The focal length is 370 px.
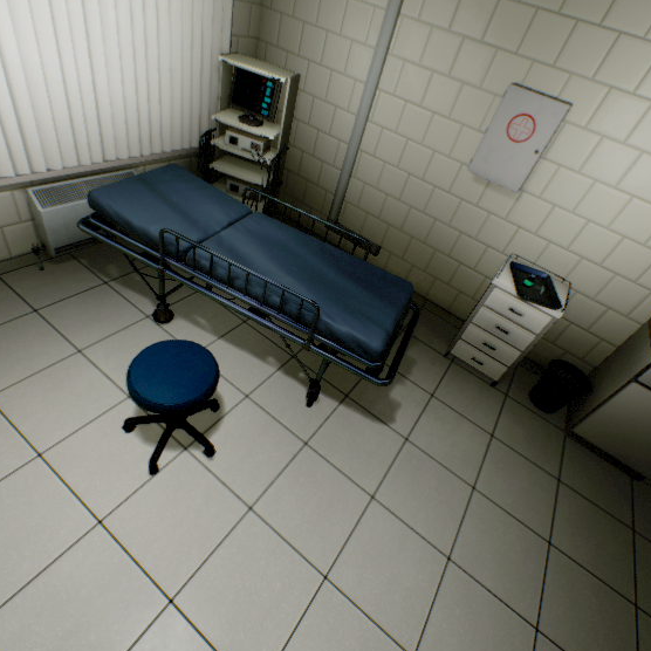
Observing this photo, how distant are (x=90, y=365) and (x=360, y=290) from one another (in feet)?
5.80

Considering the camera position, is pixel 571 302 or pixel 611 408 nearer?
pixel 611 408

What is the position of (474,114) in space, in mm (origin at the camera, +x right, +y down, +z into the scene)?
(1112, -1579, 2731)

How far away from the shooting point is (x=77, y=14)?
214cm

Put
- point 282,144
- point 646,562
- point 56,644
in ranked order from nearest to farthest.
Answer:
point 56,644, point 646,562, point 282,144

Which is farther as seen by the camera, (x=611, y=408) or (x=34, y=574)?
(x=611, y=408)

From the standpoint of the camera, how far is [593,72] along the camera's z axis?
2.28m

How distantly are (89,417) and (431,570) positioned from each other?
2064 millimetres

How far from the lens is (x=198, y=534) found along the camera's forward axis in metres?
1.89

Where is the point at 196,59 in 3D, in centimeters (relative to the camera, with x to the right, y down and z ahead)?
(-102, -211, 288)

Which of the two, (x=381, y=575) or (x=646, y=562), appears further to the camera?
(x=646, y=562)

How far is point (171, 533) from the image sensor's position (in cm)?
187

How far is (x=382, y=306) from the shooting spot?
2212 millimetres

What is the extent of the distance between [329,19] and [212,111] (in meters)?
1.24

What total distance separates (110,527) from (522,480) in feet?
8.15

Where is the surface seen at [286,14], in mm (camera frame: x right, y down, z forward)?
(-339, -2693, 3137)

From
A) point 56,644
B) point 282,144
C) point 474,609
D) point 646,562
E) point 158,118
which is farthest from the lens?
point 282,144

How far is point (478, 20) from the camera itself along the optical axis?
2.46 m

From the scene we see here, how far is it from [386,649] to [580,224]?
2.87 metres

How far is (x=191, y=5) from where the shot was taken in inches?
103

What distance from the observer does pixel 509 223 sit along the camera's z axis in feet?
9.70

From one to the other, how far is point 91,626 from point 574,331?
3.55m

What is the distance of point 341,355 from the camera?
3002mm
